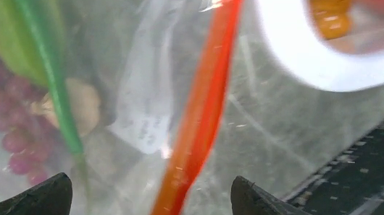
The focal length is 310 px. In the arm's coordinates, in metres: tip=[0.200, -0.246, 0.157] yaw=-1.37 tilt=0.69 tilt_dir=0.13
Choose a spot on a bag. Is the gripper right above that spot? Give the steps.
Bag: pixel (146, 104)
Spot straight below the gripper: (148, 128)
Offset right in the picture ≈ -0.001 m
Offset up in the picture ≈ 0.023 m
Picture right, in the arm's axes = (cos(yaw), sin(yaw)) = (cos(-1.37), sin(-1.37)) = (0.199, -0.980)
Picture up, in the arm's axes = (-sin(yaw), cos(yaw)) = (0.980, 0.199)
Move = offset right × picture right + offset up × picture up = -0.001 × (0.199, -0.980) + 0.023 × (0.980, 0.199) = (0.022, 0.006) m
Goal = tip + move = (0.200, -0.246) + (0.022, 0.006) = (0.222, -0.240) m
Distance to move = √(0.022² + 0.006²) = 0.023 m
Lined up (within 0.02 m)? 0.023 ≥ 0.02, so no
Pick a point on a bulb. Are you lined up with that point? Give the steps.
Bulb: pixel (88, 107)
Spot straight below the gripper: (148, 128)
Offset right in the picture ≈ -0.056 m
Offset up in the picture ≈ 0.021 m
Picture right, in the arm's axes = (cos(yaw), sin(yaw)) = (cos(-1.37), sin(-1.37)) = (0.199, -0.980)
Picture up, in the arm's axes = (-sin(yaw), cos(yaw)) = (0.980, 0.199)
Move = offset right × picture right + offset up × picture up = -0.056 × (0.199, -0.980) + 0.021 × (0.980, 0.199) = (0.009, 0.059) m
Goal = tip + move = (0.200, -0.246) + (0.009, 0.059) = (0.209, -0.187) m
Distance to move = √(0.009² + 0.059²) = 0.060 m
Lined up (within 0.02 m)? 0.060 ≥ 0.02, so no
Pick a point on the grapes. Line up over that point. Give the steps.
Grapes: pixel (1, 117)
Spot straight below the gripper: (148, 128)
Offset right in the picture ≈ -0.136 m
Offset up in the picture ≈ 0.010 m
Picture right, in the arm's axes = (cos(yaw), sin(yaw)) = (cos(-1.37), sin(-1.37)) = (0.199, -0.980)
Picture up, in the arm's axes = (-sin(yaw), cos(yaw)) = (0.980, 0.199)
Move = offset right × picture right + offset up × picture up = -0.136 × (0.199, -0.980) + 0.010 × (0.980, 0.199) = (-0.017, 0.135) m
Goal = tip + move = (0.200, -0.246) + (-0.017, 0.135) = (0.183, -0.111) m
Distance to move = √((-0.017)² + 0.135²) = 0.136 m
Lined up before the move (within 0.02 m)? 0.136 ≥ 0.02, so no
